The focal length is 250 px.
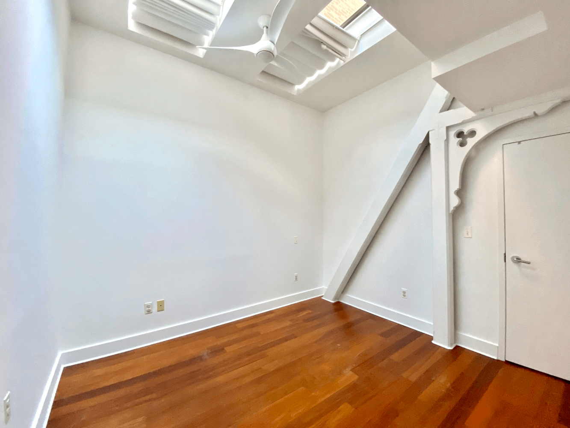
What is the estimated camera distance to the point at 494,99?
2.10 m

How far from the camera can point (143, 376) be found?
6.71ft

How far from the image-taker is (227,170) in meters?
3.08

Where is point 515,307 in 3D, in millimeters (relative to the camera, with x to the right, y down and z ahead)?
(2025, 823, 2186)

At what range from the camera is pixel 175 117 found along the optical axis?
2.73 meters

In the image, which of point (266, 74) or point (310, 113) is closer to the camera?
point (266, 74)

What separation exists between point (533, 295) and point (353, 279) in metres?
1.90

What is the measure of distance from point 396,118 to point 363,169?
0.75m

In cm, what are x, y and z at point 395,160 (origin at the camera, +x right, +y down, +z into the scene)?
(134, -65, 302)

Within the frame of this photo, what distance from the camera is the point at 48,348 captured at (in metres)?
1.76

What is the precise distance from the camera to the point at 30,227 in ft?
4.53

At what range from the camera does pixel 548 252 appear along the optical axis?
203 centimetres

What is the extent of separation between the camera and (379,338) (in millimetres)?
2643

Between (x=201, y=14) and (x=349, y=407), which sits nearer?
(x=349, y=407)

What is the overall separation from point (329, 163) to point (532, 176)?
2424 mm

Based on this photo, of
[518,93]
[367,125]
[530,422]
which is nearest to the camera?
[530,422]

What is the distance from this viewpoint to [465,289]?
2.50 metres

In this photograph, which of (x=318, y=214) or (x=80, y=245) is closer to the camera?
(x=80, y=245)

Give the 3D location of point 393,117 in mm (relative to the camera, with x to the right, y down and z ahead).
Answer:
(1399, -1242, 3197)

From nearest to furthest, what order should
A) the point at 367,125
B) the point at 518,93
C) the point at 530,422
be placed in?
the point at 530,422 → the point at 518,93 → the point at 367,125

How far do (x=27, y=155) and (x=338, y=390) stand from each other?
2439mm

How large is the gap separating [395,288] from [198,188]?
2.71 m

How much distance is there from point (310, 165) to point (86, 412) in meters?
3.59
